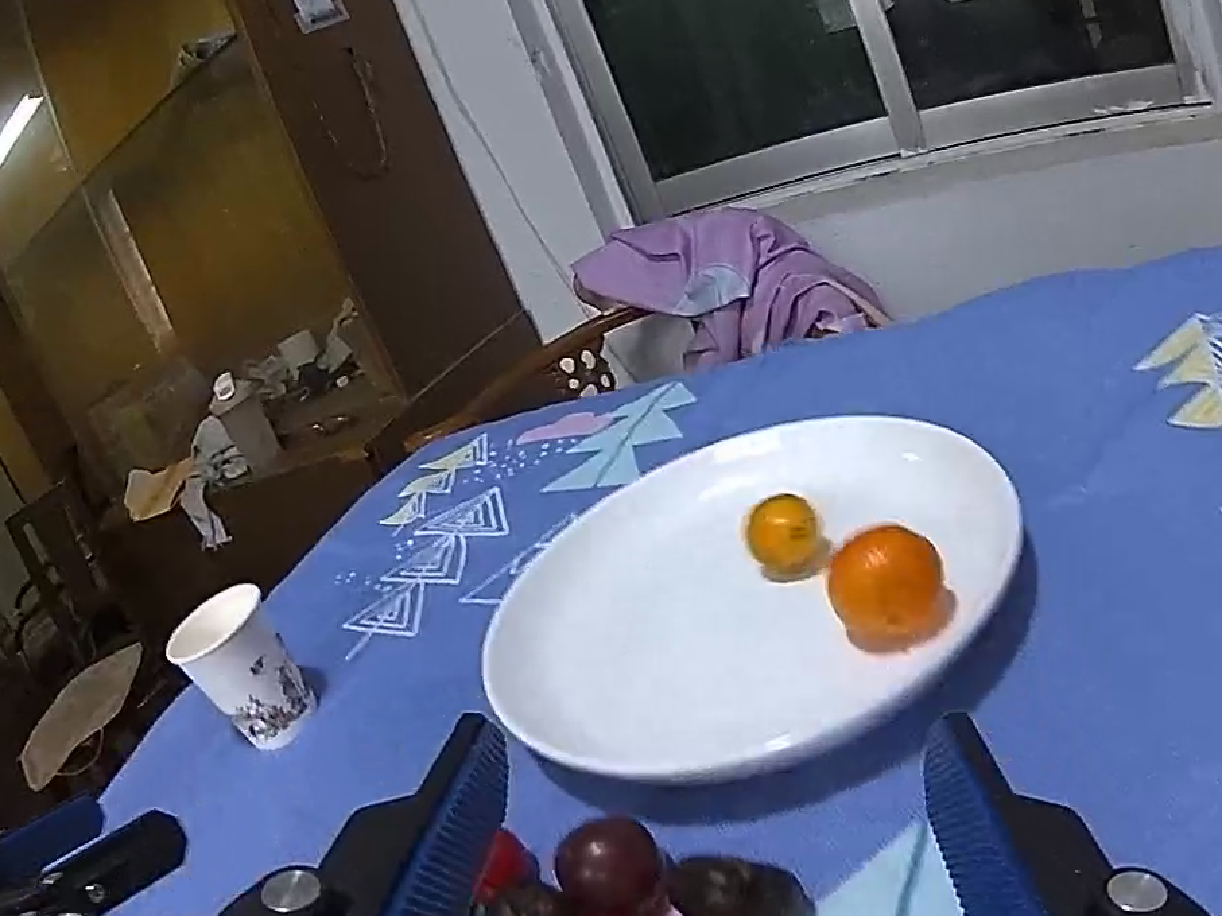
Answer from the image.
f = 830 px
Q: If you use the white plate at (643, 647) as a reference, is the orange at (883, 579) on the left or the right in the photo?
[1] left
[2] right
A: 2
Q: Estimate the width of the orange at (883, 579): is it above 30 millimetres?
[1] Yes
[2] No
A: 1
